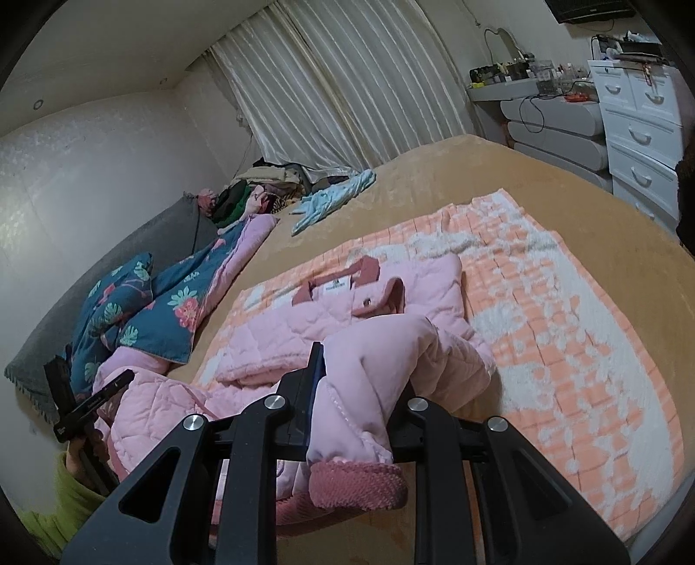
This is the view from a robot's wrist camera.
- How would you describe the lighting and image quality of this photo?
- The room is dimly and softly lit, and the wide-angle view is tilted with dark, curved corners.
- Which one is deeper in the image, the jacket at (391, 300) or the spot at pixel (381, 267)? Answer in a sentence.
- In this photo, of the spot at pixel (381, 267) and the jacket at (391, 300), the more distant one is the spot at pixel (381, 267).
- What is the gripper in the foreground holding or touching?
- A pink jacket sleeve
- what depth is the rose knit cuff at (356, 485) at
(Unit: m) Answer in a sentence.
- From the look of it, the rose knit cuff at (356, 485) is 0.058 m from the camera.
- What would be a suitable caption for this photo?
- A black gripper handles a pink quilted jacket laid out on a bed in a bedroom.
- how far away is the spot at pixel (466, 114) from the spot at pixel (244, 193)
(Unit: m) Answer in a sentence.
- The segment joining the spot at pixel (244, 193) and the spot at pixel (466, 114) has a length of 2.373 m.
